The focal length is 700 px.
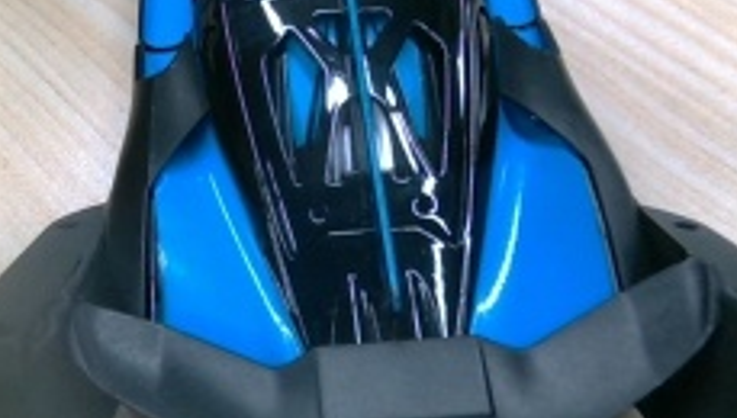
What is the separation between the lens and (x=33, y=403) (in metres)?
0.06

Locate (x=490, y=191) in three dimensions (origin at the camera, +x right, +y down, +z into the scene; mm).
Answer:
(13, -2, 78)

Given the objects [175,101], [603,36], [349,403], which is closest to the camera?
[349,403]

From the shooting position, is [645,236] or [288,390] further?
[645,236]

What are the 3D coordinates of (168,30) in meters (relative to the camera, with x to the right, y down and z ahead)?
(-0.028, -0.025, 0.097)

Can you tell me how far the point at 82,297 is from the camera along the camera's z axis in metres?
0.07

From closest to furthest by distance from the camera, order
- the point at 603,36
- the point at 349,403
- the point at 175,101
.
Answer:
the point at 349,403 → the point at 175,101 → the point at 603,36

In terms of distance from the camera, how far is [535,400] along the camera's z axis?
63 mm

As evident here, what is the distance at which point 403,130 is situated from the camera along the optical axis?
7.7 centimetres

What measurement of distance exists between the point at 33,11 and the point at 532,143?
106 mm

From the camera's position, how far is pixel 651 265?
0.280 ft

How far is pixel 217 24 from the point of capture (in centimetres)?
9.2

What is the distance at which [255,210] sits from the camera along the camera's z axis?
74 millimetres

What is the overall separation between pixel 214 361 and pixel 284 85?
3.2 centimetres

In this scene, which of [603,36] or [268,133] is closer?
[268,133]

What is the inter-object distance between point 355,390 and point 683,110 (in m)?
0.10

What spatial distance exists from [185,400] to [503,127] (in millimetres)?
46

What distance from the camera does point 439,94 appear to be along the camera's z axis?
0.262ft

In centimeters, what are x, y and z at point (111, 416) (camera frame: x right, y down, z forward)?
(-3.2, 2.6, 8.4)

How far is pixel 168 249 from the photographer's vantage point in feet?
0.23

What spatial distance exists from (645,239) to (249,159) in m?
0.05

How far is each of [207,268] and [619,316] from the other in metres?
0.04

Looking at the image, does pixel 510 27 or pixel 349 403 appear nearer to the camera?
pixel 349 403
